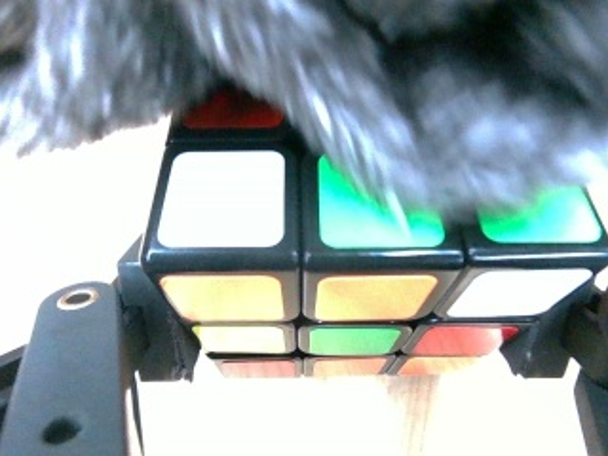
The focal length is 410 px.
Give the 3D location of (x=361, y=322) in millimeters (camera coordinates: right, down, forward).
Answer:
(11, 18, 79)

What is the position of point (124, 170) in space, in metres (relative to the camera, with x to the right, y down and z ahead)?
(-0.068, -0.022, 0.158)

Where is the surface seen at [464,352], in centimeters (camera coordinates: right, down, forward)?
(3.7, 2.9, 9.4)

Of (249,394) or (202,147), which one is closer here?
(202,147)

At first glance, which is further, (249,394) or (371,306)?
(249,394)

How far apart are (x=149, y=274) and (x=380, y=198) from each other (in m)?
0.038

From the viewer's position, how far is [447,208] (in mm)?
63

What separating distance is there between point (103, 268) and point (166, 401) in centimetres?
4.9

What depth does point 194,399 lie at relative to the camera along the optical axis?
12.6 cm

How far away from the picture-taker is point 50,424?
4.9cm

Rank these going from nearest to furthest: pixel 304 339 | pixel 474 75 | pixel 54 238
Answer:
pixel 474 75, pixel 304 339, pixel 54 238

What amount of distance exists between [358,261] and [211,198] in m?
0.026

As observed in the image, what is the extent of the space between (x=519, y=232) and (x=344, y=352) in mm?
46

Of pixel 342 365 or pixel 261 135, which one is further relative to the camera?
pixel 342 365

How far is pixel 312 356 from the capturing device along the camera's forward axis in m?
0.094

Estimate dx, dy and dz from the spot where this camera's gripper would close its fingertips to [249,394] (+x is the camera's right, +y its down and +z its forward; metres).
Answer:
(-0.028, 0.048, 0.014)

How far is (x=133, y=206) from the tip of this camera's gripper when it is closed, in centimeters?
8.6

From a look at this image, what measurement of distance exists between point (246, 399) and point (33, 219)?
0.105 m

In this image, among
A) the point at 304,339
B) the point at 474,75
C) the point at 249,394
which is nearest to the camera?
the point at 474,75

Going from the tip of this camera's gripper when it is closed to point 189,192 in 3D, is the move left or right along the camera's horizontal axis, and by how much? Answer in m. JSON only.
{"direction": "left", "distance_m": 0.031}

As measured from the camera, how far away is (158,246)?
6.3 cm

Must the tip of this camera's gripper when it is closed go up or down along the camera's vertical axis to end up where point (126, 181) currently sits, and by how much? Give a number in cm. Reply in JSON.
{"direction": "up", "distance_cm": 2.0}

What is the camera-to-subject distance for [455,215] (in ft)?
0.213

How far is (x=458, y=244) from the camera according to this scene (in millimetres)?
65

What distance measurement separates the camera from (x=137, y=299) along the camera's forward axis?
0.075 m

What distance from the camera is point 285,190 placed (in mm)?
68
